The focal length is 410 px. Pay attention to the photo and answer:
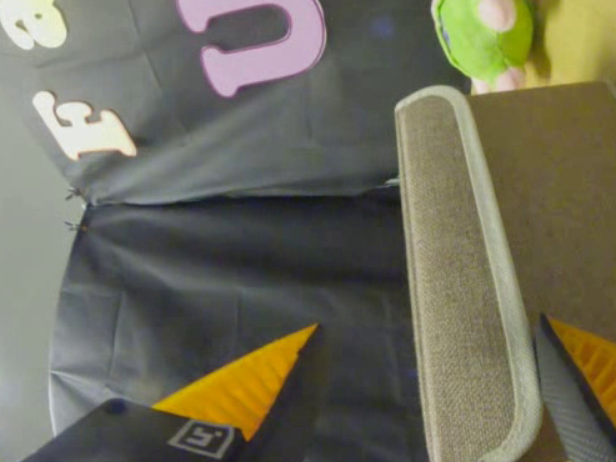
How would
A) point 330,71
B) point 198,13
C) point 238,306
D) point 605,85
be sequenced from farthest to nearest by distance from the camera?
1. point 238,306
2. point 330,71
3. point 198,13
4. point 605,85

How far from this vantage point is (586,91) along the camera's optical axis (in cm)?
21.8

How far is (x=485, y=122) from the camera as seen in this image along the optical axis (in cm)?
21.4

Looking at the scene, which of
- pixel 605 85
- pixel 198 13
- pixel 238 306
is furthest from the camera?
pixel 238 306

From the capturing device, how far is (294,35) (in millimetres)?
765

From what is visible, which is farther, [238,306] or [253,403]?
[238,306]

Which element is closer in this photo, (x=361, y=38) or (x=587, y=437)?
(x=587, y=437)

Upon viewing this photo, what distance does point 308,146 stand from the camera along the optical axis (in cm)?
102.7

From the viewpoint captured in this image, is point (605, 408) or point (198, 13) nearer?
point (605, 408)

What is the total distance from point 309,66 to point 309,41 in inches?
2.70

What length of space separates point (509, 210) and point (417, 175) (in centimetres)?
5.2

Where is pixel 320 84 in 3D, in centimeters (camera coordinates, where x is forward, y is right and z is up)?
(86.4, 1.5, 37.0)

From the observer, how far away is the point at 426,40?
729 mm

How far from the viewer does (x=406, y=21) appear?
2.298ft

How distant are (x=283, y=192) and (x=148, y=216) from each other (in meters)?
0.464

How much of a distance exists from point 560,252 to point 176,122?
1.017 m

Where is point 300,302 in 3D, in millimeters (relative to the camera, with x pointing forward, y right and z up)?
(946, -24, -190)

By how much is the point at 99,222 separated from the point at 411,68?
116.8cm

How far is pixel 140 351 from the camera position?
3.257 ft

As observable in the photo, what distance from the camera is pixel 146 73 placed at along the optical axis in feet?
2.861

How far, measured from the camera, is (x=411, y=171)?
0.681 ft

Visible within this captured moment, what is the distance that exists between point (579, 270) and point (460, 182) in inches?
2.95

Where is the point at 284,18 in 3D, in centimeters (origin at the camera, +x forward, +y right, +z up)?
(73.1, -7.6, 48.2)
